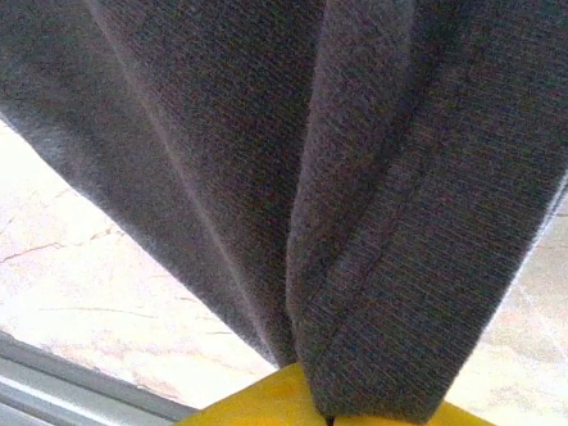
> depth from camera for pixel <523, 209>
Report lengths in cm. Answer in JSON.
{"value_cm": 7.1}
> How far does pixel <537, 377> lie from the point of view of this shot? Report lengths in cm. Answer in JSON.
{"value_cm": 10.8}
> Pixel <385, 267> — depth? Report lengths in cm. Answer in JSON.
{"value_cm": 7.6}
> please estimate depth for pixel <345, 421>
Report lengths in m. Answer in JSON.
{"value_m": 0.069}
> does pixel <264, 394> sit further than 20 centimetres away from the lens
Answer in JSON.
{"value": false}
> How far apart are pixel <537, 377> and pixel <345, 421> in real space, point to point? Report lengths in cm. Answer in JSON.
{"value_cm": 6.2}
